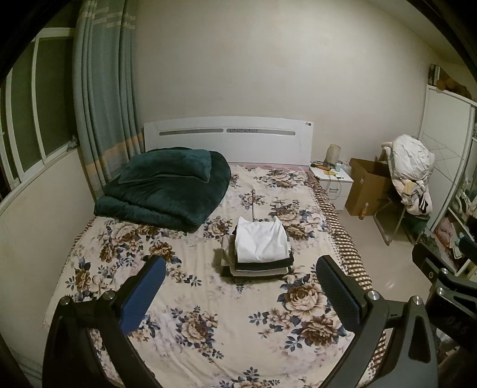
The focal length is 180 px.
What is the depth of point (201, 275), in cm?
76.8
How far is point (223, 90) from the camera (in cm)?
150.4
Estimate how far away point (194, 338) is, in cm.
52.5
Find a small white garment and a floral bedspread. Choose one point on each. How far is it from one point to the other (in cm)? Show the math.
Small white garment: pixel (259, 241), depth ~ 70.7 cm
Floral bedspread: pixel (209, 329), depth ~ 56.3 cm
Gap across the image ~ 37.8 cm
Depth gap = 70.7 - 56.3 = 14.4 cm
Total distance = sqrt(gap across the image**2 + depth gap**2) = sqrt(37.8**2 + 14.4**2) = 40.4 cm
